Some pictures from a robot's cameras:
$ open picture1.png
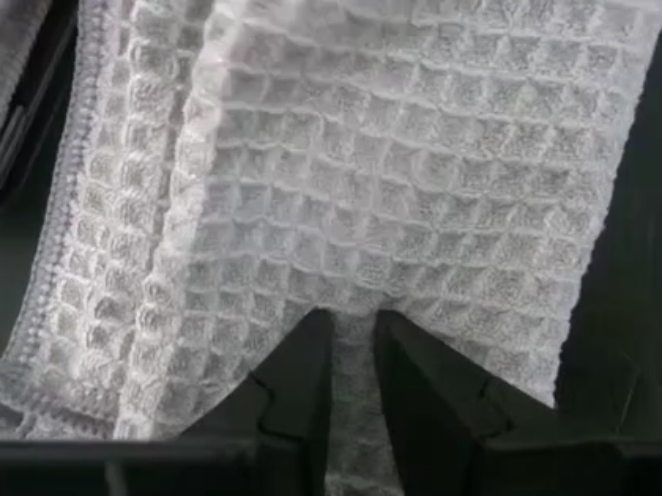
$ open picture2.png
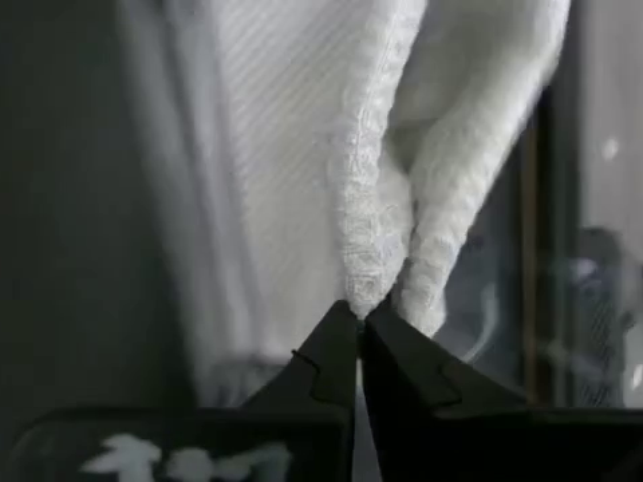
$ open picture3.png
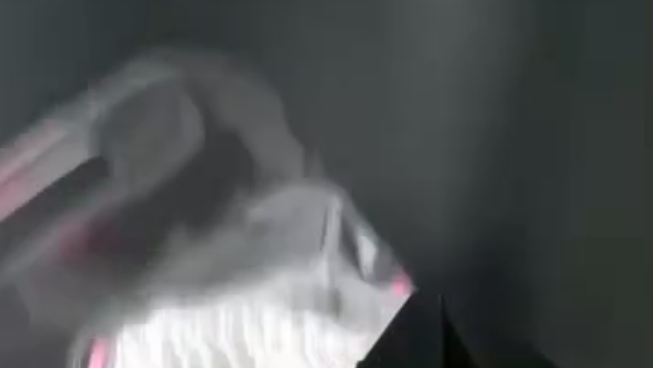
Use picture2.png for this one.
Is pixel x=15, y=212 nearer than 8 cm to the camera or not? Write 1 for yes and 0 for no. 0
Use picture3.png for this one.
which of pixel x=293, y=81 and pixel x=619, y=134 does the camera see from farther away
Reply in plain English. pixel x=293, y=81
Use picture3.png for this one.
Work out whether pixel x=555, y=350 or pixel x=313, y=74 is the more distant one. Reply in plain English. That's pixel x=313, y=74.
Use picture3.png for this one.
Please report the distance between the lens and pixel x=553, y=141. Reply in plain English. It's about 21.5 cm away.
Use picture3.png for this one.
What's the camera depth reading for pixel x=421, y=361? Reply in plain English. Its depth is about 7.4 cm.
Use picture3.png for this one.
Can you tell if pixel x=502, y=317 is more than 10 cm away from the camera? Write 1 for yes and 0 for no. 1
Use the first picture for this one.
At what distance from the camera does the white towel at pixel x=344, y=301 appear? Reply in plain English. I'd estimate 10.5 cm.
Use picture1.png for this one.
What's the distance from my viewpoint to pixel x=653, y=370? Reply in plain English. Depth: 11.5 cm.
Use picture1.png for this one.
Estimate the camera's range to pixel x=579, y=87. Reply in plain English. It's about 10.2 cm away.
